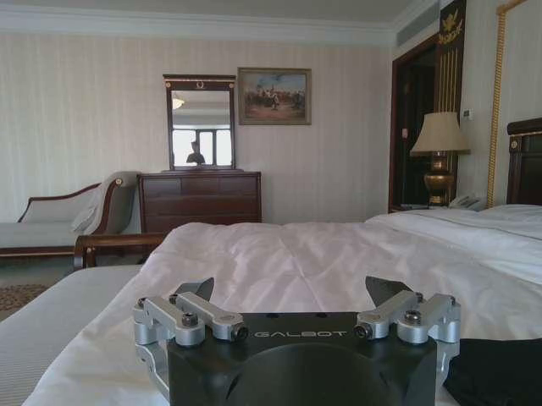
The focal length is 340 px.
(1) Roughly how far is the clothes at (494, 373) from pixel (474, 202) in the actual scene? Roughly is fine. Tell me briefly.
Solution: It comes to 215 cm.
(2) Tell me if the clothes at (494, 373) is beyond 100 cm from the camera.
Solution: no
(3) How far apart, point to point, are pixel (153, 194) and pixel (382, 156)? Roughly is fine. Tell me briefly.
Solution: Roughly 259 cm in a straight line.
